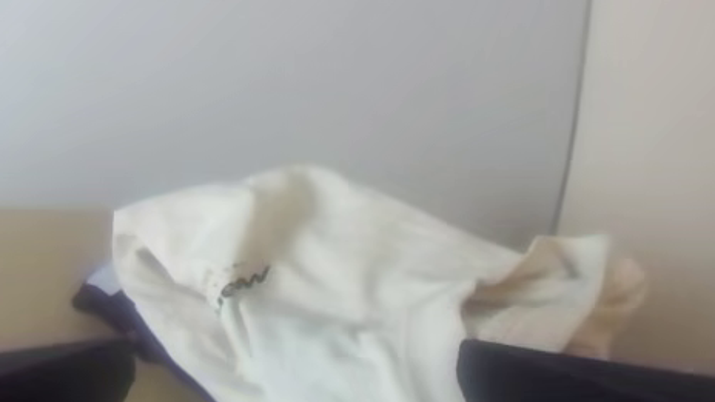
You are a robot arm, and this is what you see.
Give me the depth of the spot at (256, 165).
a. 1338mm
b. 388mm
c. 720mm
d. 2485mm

c. 720mm

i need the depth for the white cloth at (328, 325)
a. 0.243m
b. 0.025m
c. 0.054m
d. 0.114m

a. 0.243m

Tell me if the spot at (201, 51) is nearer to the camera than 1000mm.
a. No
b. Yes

b. Yes

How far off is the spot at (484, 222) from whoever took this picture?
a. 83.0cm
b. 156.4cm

a. 83.0cm

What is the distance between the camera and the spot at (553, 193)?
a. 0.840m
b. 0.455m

a. 0.840m

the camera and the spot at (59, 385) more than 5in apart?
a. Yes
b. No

b. No

